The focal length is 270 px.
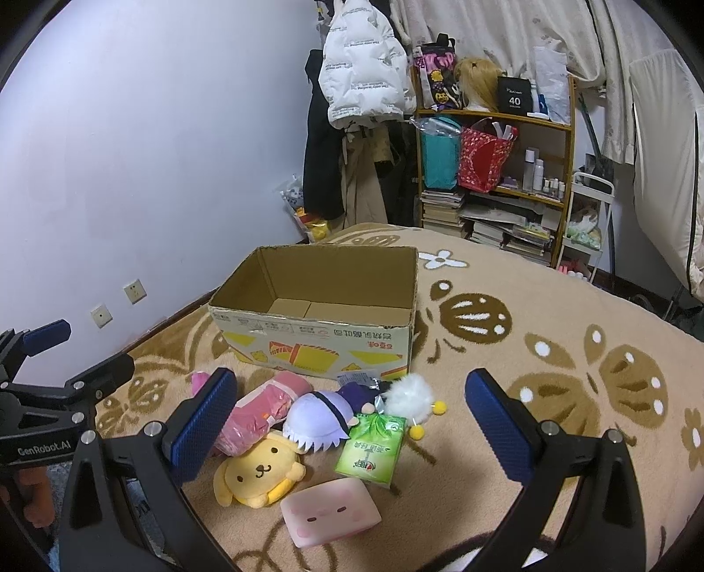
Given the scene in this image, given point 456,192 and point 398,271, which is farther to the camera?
point 456,192

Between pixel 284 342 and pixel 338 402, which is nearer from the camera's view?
pixel 338 402

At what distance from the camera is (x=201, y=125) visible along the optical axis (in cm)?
87.1

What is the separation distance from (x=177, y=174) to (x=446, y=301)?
111.9cm

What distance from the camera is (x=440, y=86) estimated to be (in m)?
0.845

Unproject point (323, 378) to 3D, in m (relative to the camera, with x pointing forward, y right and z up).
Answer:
(0.333, -0.036, -0.111)

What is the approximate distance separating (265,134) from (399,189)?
71.4 cm

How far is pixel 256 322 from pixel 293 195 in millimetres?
1080

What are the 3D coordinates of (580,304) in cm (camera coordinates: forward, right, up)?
(37.1, 42.4, -2.3)

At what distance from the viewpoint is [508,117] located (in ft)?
2.499

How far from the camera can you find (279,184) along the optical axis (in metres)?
1.264

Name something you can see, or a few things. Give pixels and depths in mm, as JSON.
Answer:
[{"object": "patterned blanket", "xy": [571, 374], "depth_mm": 267}]

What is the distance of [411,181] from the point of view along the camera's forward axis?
1249 mm

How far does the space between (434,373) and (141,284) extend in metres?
1.190

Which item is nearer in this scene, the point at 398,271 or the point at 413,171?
the point at 398,271

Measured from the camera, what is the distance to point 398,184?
4.097 ft

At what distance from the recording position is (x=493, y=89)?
2.492ft

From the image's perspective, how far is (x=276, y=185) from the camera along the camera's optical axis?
49.57 inches
